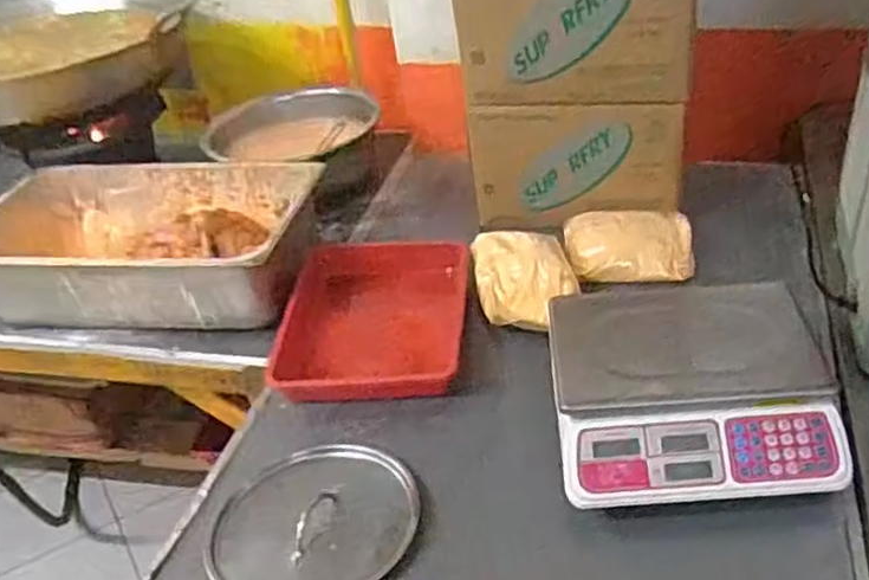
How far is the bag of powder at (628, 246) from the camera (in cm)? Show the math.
Edge pixels: (562, 245), (692, 245)
Physical size ≈ 21.5 cm
Size in pixels = 692 - 562 = 130 px
Focal length ≈ 780 px
Depth = focal length · physical size / size in pixels = 780 · 21.5 / 130 = 129.0 cm
